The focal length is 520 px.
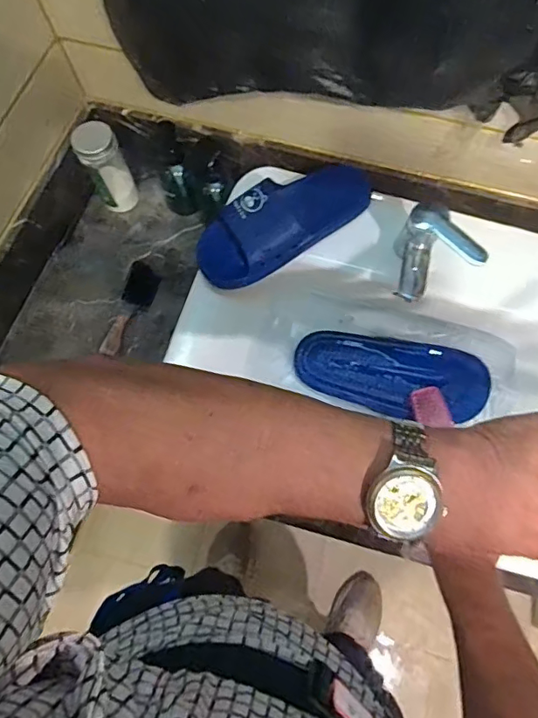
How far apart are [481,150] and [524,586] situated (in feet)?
1.84

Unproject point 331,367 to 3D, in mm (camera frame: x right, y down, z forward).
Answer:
(88, 7, 723)

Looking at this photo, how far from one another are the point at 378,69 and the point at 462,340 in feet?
1.38

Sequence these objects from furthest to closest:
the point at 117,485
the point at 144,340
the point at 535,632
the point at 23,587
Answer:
1. the point at 535,632
2. the point at 144,340
3. the point at 117,485
4. the point at 23,587

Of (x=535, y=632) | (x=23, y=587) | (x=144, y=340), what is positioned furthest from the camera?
(x=535, y=632)

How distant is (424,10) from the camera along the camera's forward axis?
0.43 m

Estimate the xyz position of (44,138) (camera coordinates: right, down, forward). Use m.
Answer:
(-0.316, -0.313, 0.710)

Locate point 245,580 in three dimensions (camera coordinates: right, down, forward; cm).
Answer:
(-5.1, 52.1, 132.7)

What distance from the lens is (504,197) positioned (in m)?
0.73

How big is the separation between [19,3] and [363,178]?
49.5 centimetres

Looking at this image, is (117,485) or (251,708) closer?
(117,485)

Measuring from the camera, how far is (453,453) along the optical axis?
28.7 centimetres

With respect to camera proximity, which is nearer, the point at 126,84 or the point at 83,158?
the point at 83,158

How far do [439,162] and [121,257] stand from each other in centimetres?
49.8

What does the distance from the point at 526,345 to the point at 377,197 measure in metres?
0.29

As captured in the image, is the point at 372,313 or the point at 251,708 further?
the point at 372,313

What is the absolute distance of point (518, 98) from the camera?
0.52 m

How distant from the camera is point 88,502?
273mm

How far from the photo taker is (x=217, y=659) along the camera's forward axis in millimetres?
352

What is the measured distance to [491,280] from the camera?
69.6 centimetres

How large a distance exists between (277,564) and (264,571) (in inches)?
1.38

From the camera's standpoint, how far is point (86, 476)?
0.849 feet

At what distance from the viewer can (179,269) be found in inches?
31.53
